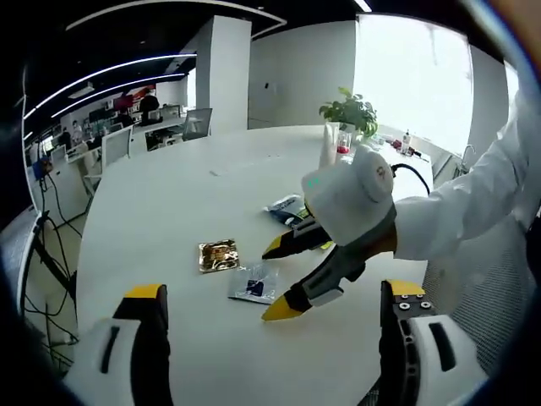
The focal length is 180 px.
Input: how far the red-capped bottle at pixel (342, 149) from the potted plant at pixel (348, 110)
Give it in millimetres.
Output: 742 millimetres
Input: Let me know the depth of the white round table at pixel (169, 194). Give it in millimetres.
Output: 415 millimetres
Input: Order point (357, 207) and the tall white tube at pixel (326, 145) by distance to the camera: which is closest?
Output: point (357, 207)
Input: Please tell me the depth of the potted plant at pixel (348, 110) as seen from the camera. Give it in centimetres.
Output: 90.0 centimetres
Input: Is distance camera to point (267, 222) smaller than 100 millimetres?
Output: nope
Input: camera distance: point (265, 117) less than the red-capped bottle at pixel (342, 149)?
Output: nope
